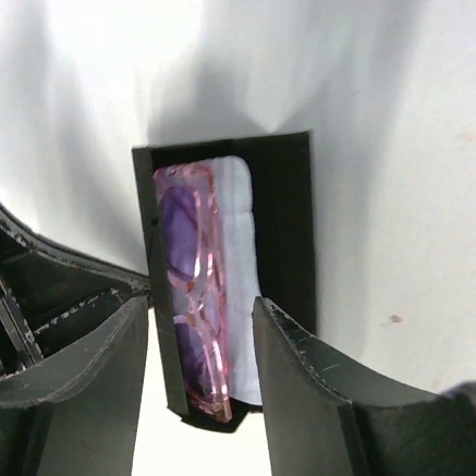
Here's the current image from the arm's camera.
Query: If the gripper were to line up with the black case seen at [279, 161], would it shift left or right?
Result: right
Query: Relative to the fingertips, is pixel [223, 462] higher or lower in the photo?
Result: lower
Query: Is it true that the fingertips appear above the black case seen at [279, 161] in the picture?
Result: no
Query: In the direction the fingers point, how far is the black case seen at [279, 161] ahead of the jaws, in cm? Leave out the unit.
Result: 8.9
